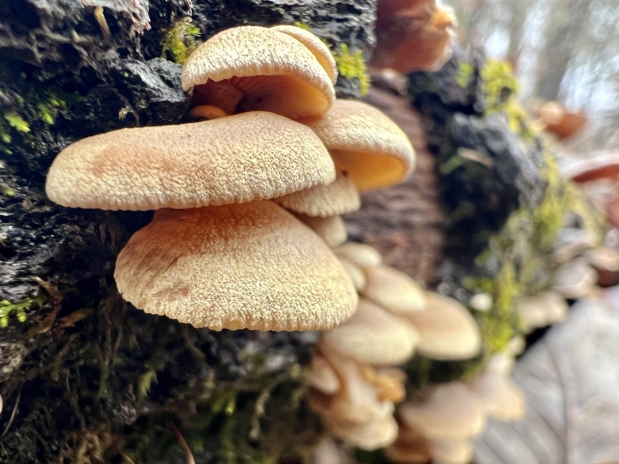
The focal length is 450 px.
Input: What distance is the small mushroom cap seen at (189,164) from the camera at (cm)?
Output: 6.2 cm
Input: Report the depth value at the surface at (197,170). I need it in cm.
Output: 6.2 cm
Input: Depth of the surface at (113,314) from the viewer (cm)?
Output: 8.3 cm
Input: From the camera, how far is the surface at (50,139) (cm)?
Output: 7.3 cm
